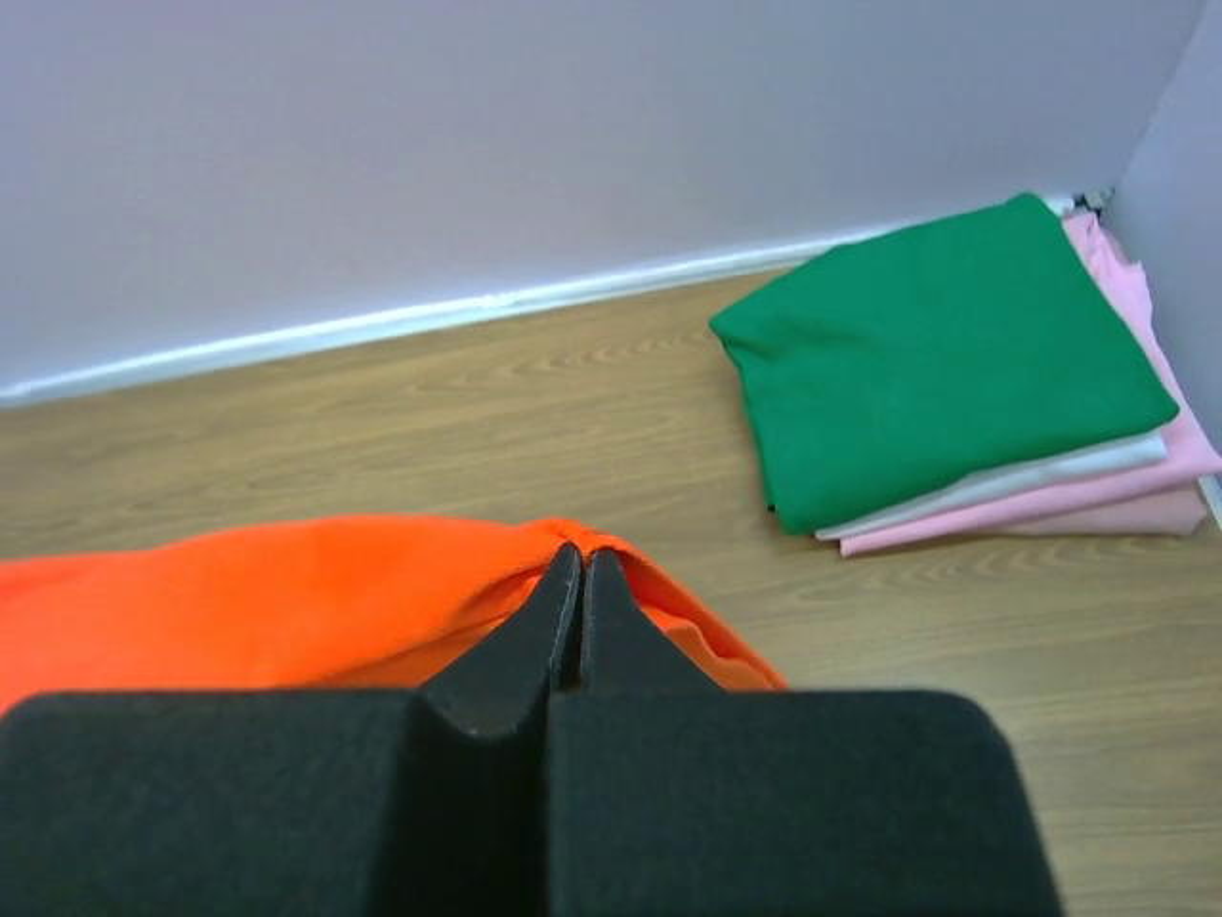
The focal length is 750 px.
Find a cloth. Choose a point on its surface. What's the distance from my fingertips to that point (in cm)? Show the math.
Where the fingertips would meet: at (585, 562), depth ≈ 14.9 cm
Cloth: at (913, 362), depth ≈ 49.5 cm
Ahead = object depth − fingertip depth = 49.5 − 14.9 = 34.6 cm
Right of the fingertips ≈ 20.3 cm
Down from the fingertips ≈ -8.6 cm
Straight-line distance = √(ahead² + right² + down²) = √(34.6² + 20.3² + (-8.6)²) = 41.0 cm
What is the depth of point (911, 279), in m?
0.517
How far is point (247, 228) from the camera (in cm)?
63.5
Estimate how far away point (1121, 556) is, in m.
0.501
